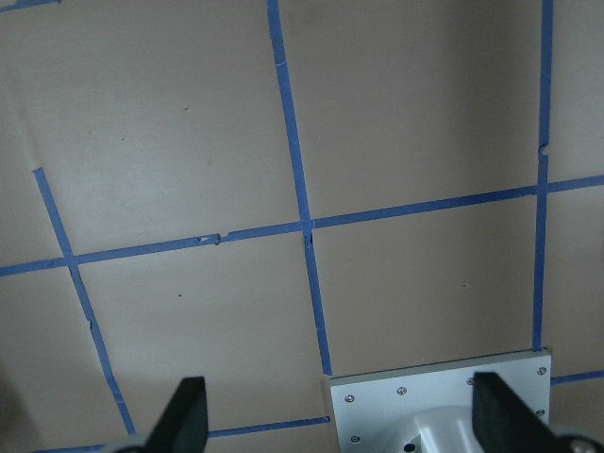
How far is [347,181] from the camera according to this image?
0.43m

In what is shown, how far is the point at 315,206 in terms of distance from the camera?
437 millimetres

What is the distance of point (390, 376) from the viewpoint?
49.7 cm

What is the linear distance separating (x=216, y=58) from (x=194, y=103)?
4.4 centimetres

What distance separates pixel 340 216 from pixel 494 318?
213 millimetres

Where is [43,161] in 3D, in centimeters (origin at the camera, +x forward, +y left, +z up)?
(41.6, 24.7, 6.3)

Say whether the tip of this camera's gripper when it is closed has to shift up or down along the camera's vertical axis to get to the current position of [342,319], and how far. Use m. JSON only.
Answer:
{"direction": "down", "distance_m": 0.043}

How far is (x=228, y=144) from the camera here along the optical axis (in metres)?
0.41

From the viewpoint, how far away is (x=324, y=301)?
1.554 ft

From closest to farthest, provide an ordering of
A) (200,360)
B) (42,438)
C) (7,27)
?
1. (7,27)
2. (200,360)
3. (42,438)

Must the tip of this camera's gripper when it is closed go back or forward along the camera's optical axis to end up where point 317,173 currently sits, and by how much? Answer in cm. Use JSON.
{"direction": "forward", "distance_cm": 26.6}

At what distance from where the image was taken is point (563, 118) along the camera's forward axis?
0.41m

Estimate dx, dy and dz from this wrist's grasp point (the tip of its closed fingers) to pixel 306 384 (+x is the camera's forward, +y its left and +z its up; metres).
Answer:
(0.351, 0.009, -0.125)

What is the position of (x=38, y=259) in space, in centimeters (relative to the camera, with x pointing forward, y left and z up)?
(45.0, 27.3, -3.2)

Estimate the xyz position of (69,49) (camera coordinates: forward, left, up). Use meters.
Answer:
(0.383, 0.205, 0.157)

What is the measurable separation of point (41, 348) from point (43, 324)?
3.3 centimetres

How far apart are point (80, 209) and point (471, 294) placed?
1.361ft

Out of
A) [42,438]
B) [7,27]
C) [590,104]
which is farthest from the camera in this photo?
[42,438]

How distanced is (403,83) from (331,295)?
22.5 cm

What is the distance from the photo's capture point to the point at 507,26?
1.263ft

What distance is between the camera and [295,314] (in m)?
0.48

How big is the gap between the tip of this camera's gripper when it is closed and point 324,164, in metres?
0.29

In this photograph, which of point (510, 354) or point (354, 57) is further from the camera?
point (510, 354)

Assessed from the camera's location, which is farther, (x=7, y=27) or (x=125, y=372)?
(x=125, y=372)

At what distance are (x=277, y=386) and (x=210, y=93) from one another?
1.086 ft

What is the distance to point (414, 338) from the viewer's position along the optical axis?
492 millimetres

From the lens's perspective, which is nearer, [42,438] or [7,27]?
[7,27]
